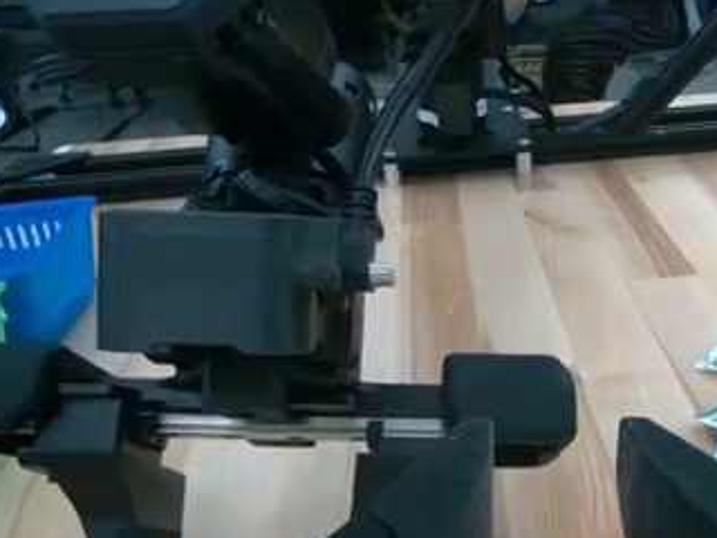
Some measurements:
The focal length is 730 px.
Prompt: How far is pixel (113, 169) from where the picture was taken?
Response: 67.7 cm

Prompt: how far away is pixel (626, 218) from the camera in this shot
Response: 47.3 cm

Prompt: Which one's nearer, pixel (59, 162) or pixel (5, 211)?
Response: Pixel (5, 211)

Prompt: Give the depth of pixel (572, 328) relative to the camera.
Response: 36.2 cm

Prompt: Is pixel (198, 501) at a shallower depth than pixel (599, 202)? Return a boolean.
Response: True

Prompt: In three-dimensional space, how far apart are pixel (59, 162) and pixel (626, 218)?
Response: 48.6 cm

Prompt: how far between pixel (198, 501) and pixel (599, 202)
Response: 34.4 cm

